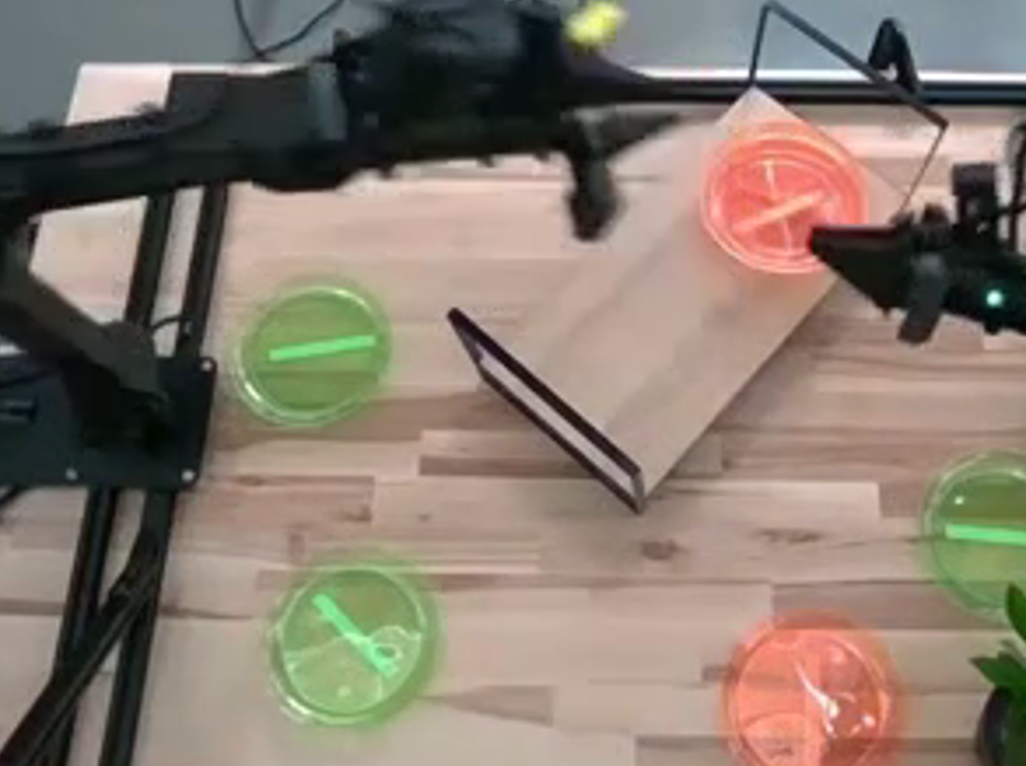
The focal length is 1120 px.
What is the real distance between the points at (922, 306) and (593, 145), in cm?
24.0
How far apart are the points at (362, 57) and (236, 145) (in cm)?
9.3
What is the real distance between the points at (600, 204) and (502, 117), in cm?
8.5
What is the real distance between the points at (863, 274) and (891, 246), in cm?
3.2
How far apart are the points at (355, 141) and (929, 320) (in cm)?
38.3
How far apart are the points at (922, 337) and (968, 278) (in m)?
0.08
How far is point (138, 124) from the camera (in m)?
0.67
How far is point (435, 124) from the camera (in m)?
0.71
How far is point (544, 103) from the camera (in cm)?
70.9
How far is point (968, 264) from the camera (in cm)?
78.2
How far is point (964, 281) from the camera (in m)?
0.78
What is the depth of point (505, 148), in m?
0.74
